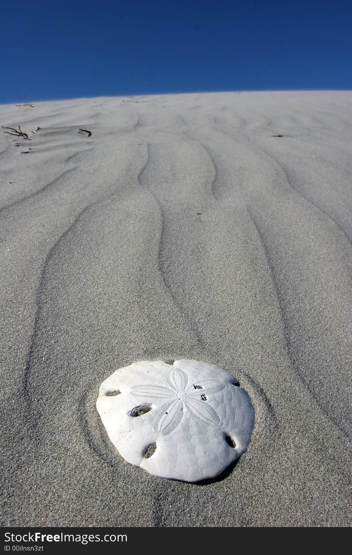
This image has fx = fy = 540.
Tell me the distance from the camera to the white seashell. Use a full sentence. -> The distance from the camera to the white seashell comes out to 32.6 cm.
Tell me how much more distant pixel (152, 337) is than pixel (55, 400). Use a full sentence. -> With pixel (55, 400) set to zero depth, pixel (152, 337) sits at 5.1 cm.
which one closer to camera, pixel (60, 284) or pixel (333, 443)? Use a full sentence. -> Of pixel (60, 284) and pixel (333, 443), the camera is closer to pixel (333, 443).
From pixel (55, 400), how far is the white seashell at (177, 418)? Use a full sentence. -> The actual distance between pixel (55, 400) and the white seashell at (177, 418) is close to 7.5 cm.
Estimate how far pixel (152, 337) lies from pixel (60, 284) in the physical scene. Use a full sentence. -> The 3D distance between pixel (60, 284) and pixel (152, 337) comes to 9.2 cm.
